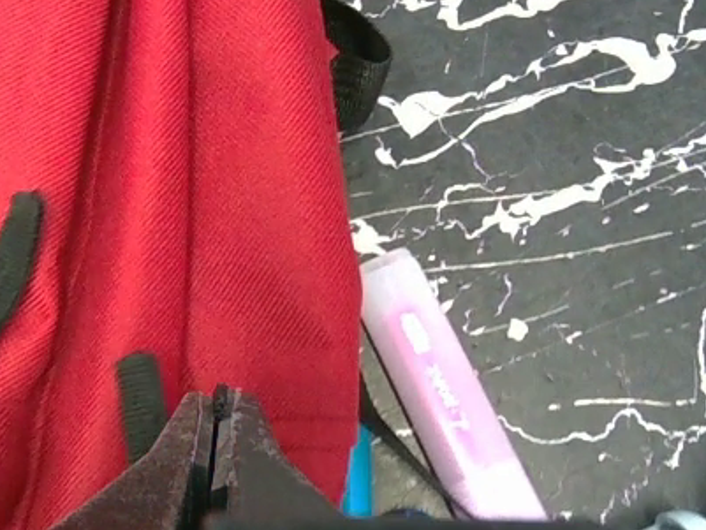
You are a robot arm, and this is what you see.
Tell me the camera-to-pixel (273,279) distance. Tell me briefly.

The range from the camera to pixel (273,279) is 0.18m.

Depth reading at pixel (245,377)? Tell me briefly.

The estimated depth of pixel (245,377) from the camera is 0.18m.

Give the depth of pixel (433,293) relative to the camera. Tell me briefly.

Pixel (433,293) sits 0.25m from the camera.

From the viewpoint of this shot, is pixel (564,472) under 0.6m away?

yes

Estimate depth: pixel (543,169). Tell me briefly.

Relative to the camera, pixel (543,169) sits at a depth of 0.26m.

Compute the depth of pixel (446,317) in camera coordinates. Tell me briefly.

Measured from the camera, pixel (446,317) is 0.24m away.

